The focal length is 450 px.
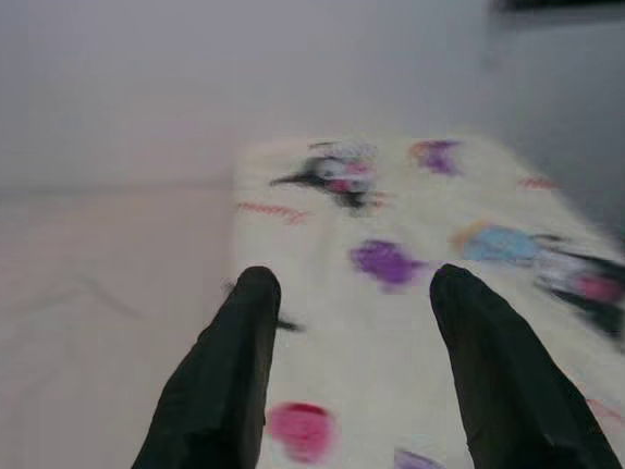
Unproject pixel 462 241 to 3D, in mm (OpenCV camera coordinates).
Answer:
(248, 11, 735)

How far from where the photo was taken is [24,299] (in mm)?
764

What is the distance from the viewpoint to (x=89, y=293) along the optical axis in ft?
2.490

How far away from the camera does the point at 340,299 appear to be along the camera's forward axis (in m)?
0.624

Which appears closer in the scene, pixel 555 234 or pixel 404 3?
pixel 555 234

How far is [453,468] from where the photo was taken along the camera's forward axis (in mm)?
414

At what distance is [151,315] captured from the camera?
2.281 feet

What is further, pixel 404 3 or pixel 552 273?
pixel 404 3

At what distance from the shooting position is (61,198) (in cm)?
100.4

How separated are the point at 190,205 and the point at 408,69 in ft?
1.805

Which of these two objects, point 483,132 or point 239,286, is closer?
point 239,286

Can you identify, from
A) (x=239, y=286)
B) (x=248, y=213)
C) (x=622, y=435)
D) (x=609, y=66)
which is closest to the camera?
(x=239, y=286)

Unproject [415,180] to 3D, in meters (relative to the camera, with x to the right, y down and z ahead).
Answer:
(0.212, -0.112, 0.918)

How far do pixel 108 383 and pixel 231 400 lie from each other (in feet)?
2.004

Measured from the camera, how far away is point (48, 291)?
2.544 feet

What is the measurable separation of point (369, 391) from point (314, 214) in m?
0.390

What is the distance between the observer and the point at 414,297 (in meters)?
0.626

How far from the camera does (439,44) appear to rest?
92.5 centimetres

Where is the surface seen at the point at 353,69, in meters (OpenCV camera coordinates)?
(0.086, -0.348, 0.938)

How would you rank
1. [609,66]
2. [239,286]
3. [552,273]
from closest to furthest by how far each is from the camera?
[239,286]
[552,273]
[609,66]

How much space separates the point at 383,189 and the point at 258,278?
2.711 ft

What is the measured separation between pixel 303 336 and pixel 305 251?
186 millimetres

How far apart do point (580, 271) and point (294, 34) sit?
0.673 metres
